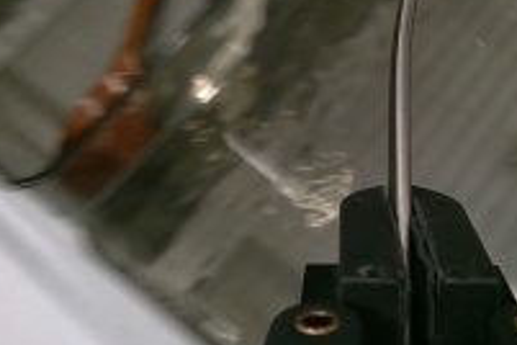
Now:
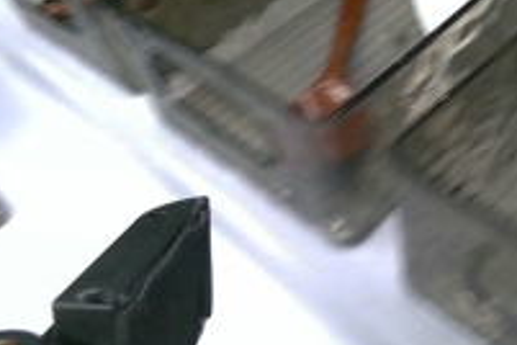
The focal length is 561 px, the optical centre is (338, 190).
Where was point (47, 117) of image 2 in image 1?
out of view
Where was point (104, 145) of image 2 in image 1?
out of view
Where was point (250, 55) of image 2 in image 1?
[48, 30]
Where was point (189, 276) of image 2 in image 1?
on the gripper
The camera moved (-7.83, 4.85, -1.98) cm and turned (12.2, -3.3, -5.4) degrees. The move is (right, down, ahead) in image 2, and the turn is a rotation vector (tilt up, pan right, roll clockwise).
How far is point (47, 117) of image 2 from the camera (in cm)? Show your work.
In image 1: out of view, so can't triangulate
Depth by eye ≈ 33.2 cm
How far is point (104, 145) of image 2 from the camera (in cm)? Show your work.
In image 1: out of view, so can't triangulate
Depth by eye ≈ 30.8 cm
